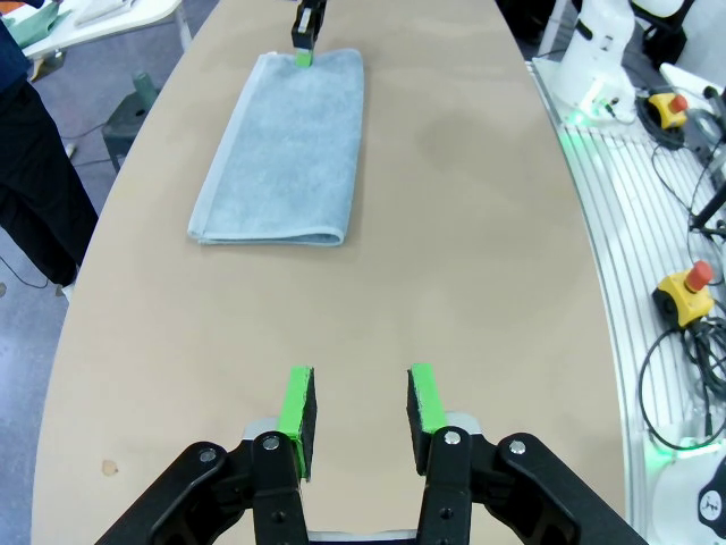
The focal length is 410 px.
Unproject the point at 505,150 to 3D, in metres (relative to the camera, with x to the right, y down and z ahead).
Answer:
(0.185, -0.167, 0.493)

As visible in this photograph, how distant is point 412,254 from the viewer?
1.377 ft

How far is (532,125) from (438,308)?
322 millimetres

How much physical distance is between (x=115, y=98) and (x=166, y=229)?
2152 millimetres

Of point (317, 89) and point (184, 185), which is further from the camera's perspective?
point (317, 89)

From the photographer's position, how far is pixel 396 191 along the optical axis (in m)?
0.458

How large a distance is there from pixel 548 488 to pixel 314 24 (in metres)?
0.562

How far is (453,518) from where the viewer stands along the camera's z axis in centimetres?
7.4

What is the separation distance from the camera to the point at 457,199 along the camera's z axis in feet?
1.489

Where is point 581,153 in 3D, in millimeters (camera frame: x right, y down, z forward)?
(421, -242, 689)

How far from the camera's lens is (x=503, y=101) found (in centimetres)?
54.1

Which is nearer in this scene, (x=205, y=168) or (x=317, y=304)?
(x=317, y=304)

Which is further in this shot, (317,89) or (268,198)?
(317,89)

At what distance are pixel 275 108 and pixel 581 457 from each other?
0.554m

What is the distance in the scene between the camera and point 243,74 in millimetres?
571

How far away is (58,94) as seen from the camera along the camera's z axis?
1.995m

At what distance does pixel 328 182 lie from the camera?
1.516ft

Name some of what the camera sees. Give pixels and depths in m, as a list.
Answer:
- towel (285, 149): 0.488 m
